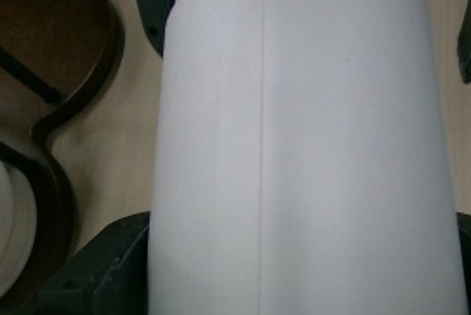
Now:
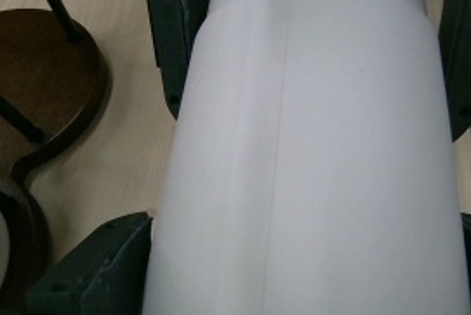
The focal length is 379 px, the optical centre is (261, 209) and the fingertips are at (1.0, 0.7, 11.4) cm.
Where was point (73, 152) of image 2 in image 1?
[91, 111]
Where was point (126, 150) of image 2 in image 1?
[142, 108]
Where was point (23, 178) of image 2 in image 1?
[44, 140]
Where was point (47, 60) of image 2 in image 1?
[56, 14]
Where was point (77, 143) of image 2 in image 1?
[93, 102]
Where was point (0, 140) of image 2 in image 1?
[18, 102]
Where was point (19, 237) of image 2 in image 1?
[45, 198]
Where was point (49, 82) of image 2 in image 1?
[60, 38]
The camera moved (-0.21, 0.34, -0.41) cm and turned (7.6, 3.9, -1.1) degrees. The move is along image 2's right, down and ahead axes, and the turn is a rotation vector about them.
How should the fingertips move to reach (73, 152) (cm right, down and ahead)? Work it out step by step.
In image 1: (91, 111)
Lens distortion: small
Without the rotation = (91, 111) rotated by (-7.6, -3.9, 1.1) degrees = (65, 157)
Shift in x = 65 - 73 = -8 px, too small to triangulate
Depth ≈ 19.5 cm
Right of the camera = (x - centre x) · depth / focal length = (73 - 261) · 19.5 / 379 = -9.7 cm
Down from the camera = (y - centre y) · depth / focal length = (152 - 209) · 19.5 / 379 = -2.9 cm
From the fingertips = (right, down, depth) - fingertips = (-9.7, -2.9, 19.5) - (1.0, 0.7, 11.4) = (-10.7, -3.6, 8.1) cm
Between the fingers? no
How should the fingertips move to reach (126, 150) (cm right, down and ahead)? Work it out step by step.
In image 1: (142, 108)
Lens distortion: small
Without the rotation = (142, 108) rotated by (-7.6, -3.9, 1.1) degrees = (118, 156)
Shift in x = 118 - 126 = -8 px, too small to triangulate
Depth ≈ 19.4 cm
Right of the camera = (x - centre x) · depth / focal length = (126 - 261) · 19.4 / 379 = -6.9 cm
Down from the camera = (y - centre y) · depth / focal length = (150 - 209) · 19.4 / 379 = -3.0 cm
From the fingertips = (right, down, depth) - fingertips = (-6.9, -3.0, 19.4) - (1.0, 0.7, 11.4) = (-7.9, -3.7, 8.0) cm
Between the fingers? no
